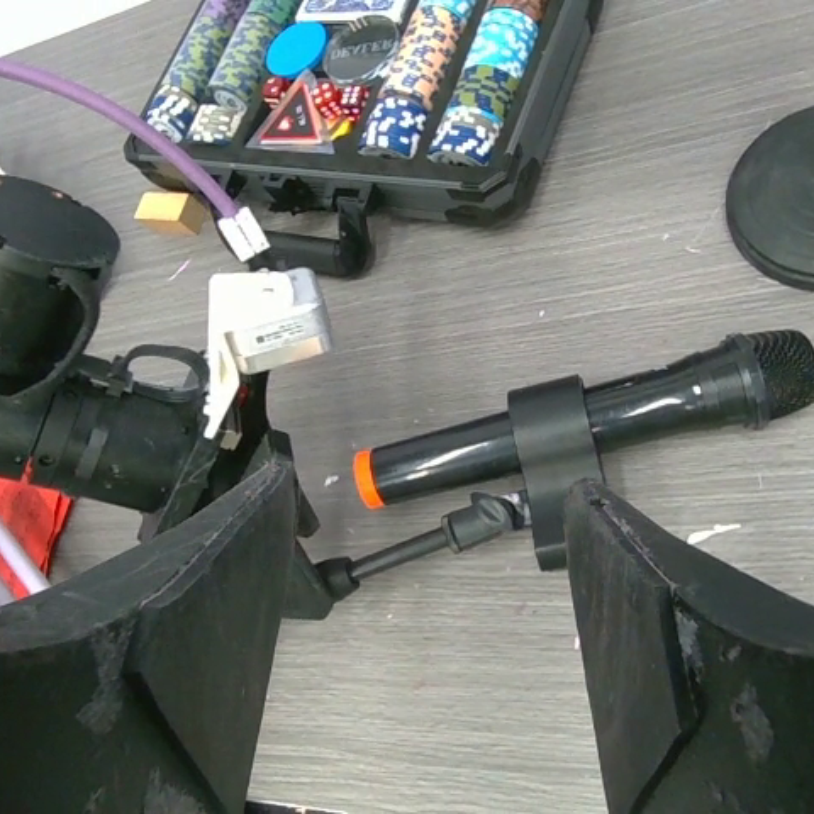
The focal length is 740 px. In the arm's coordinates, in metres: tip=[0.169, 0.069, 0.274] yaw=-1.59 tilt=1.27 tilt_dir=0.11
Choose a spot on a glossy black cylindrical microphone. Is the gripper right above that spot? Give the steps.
Glossy black cylindrical microphone: pixel (745, 382)
Going straight down, the gripper lands at: (638, 610)
Error right in the image: about 0.067 m
Error up in the image: about 0.101 m
Image right, in the arm's axes = (cos(yaw), sin(yaw)) = (cos(-1.59), sin(-1.59)) = (-0.019, -1.000)
Image up, in the arm's axes = (-sin(yaw), cos(yaw)) = (1.000, -0.019)
Move = error right * image right + error up * image up = 0.067 * (-0.019, -1.000) + 0.101 * (1.000, -0.019) = (0.100, -0.069) m
New position = tip + move = (0.169, 0.069) + (0.100, -0.069) = (0.269, 0.000) m
Length of the move = sqrt(0.100^2 + (-0.069)^2) = 0.121 m
Lined up (within 0.02 m)? 0.121 >= 0.02, so no
